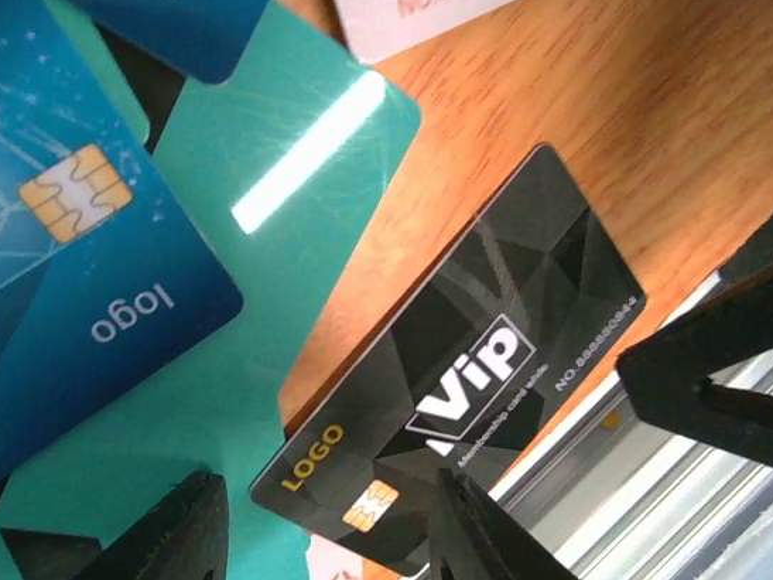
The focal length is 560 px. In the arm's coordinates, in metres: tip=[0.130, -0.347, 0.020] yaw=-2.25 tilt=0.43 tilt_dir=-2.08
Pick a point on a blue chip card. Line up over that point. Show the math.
Blue chip card: pixel (19, 252)
Spot straight below the gripper: (307, 468)
Offset right in the image ~ -0.040 m
Offset up in the image ~ 0.048 m
Image right, in the arm's axes = (cos(yaw), sin(yaw)) = (cos(-2.25), sin(-2.25)) = (-0.628, -0.778)
Image up, in the arm's axes = (-sin(yaw), cos(yaw)) = (0.778, -0.628)
Move = offset right * image right + offset up * image up = -0.040 * (-0.628, -0.778) + 0.048 * (0.778, -0.628) = (0.062, 0.001) m
New position = tip + move = (0.130, -0.347) + (0.062, 0.001) = (0.192, -0.346) m
Distance to move = sqrt(0.062**2 + 0.001**2) = 0.062 m
Lined up before the move (within 0.02 m)? 0.062 >= 0.02, so no
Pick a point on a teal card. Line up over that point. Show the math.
Teal card: pixel (232, 352)
Spot straight below the gripper: (307, 468)
Offset right in the image ~ -0.013 m
Offset up in the image ~ 0.027 m
Image right, in the arm's axes = (cos(yaw), sin(yaw)) = (cos(-2.25), sin(-2.25)) = (-0.628, -0.778)
Image up, in the arm's axes = (-sin(yaw), cos(yaw)) = (0.778, -0.628)
Move = offset right * image right + offset up * image up = -0.013 * (-0.628, -0.778) + 0.027 * (0.778, -0.628) = (0.029, -0.007) m
New position = tip + move = (0.130, -0.347) + (0.029, -0.007) = (0.159, -0.354) m
Distance to move = sqrt(0.029**2 + (-0.007)**2) = 0.030 m
Lined up before the move (within 0.02 m)? 0.030 >= 0.02, so no
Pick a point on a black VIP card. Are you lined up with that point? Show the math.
Black VIP card: pixel (471, 352)
Spot straight below the gripper: (307, 468)
Offset right in the image ~ 0.036 m
Offset up in the image ~ 0.017 m
Image right, in the arm's axes = (cos(yaw), sin(yaw)) = (cos(-2.25), sin(-2.25)) = (-0.628, -0.778)
Image up, in the arm's axes = (-sin(yaw), cos(yaw)) = (0.778, -0.628)
Move = offset right * image right + offset up * image up = 0.036 * (-0.628, -0.778) + 0.017 * (0.778, -0.628) = (-0.009, -0.039) m
New position = tip + move = (0.130, -0.347) + (-0.009, -0.039) = (0.121, -0.386) m
Distance to move = sqrt((-0.009)**2 + (-0.039)**2) = 0.040 m
Lined up (within 0.02 m)? 0.040 >= 0.02, so no
